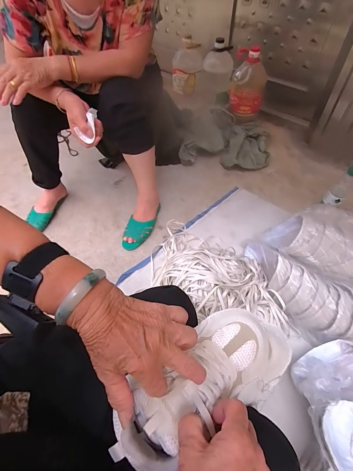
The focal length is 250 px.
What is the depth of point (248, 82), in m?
1.097
